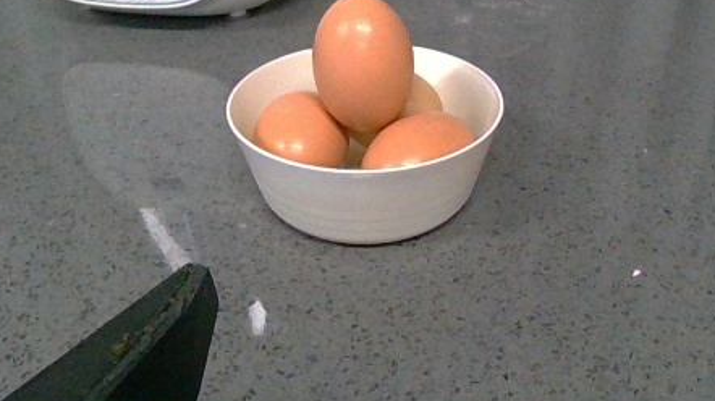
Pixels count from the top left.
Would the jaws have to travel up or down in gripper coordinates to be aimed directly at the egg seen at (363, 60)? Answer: For pointing at the egg seen at (363, 60), the required vertical shift in the gripper's own frame is down.
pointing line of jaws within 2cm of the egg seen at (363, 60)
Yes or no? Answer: No.
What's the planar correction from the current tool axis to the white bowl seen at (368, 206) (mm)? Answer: It's 26mm to the left and 74mm down in the gripper's frame.
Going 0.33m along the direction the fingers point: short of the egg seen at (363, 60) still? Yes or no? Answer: No.
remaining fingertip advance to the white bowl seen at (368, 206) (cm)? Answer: Roughly 12.4cm ahead of the tips.
